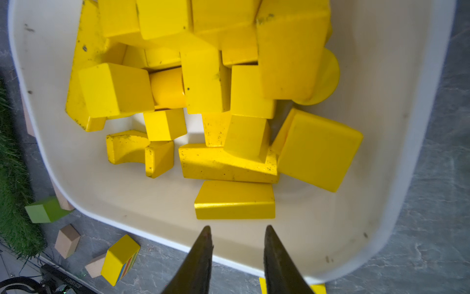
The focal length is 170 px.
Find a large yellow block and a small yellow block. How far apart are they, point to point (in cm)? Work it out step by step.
Large yellow block: pixel (322, 144), depth ≈ 7.4 cm
Small yellow block: pixel (226, 200), depth ≈ 12.5 cm
Difference across the image ≈ 6.1 cm
Depth difference = 12.5 − 7.4 = 5.1 cm
Distance = √(difference across the image² + depth difference²) = √(6.1² + 5.1²) = 8.0 cm
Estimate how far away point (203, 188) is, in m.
0.141
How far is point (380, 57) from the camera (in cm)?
7.5
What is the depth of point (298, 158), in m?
0.079
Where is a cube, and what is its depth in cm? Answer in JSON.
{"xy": [121, 254], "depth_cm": 22.0}
